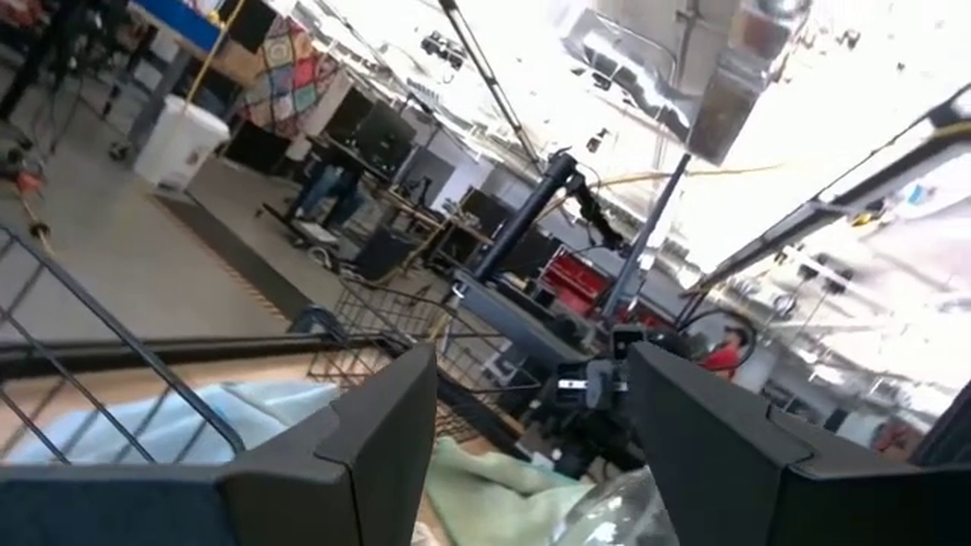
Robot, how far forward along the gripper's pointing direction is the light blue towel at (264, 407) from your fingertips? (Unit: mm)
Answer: 238
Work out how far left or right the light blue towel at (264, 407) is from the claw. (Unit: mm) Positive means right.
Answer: -193
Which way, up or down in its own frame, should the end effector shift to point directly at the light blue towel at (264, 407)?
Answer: down
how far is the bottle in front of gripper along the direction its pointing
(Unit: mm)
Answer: 148
